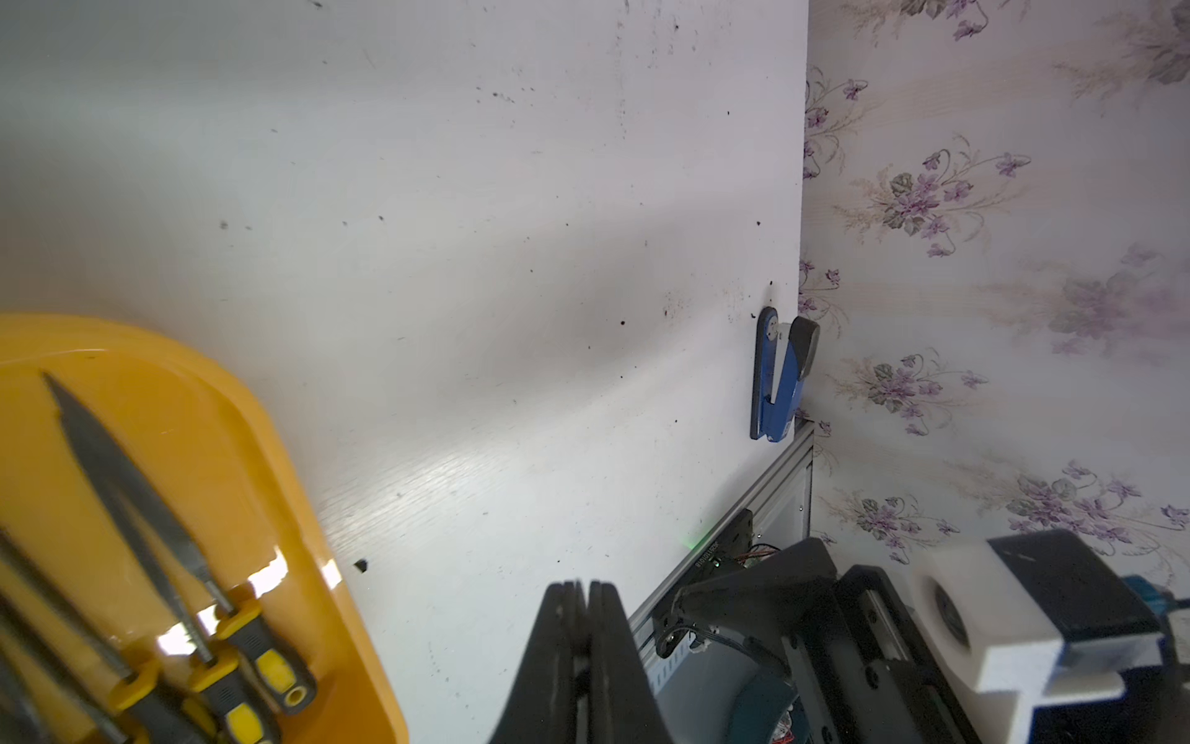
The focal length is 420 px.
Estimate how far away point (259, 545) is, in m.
0.20
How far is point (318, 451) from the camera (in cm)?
21.0
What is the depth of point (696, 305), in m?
0.41
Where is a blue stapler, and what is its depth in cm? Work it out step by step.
Location: (787, 342)
Edges: (776, 441), (788, 323)
Apparent size = sqrt((788 - 776)^2 + (441 - 323)^2) = 119 px
Physical size: about 13.9 cm
Distance from the camera = focal length * physical size / apparent size = 420 * 13.9 / 119 = 49.1 cm
